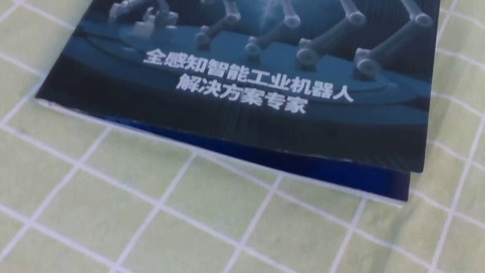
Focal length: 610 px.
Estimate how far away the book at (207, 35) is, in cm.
38.1
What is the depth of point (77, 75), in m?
0.348
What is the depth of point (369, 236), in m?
0.337
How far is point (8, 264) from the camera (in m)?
0.291
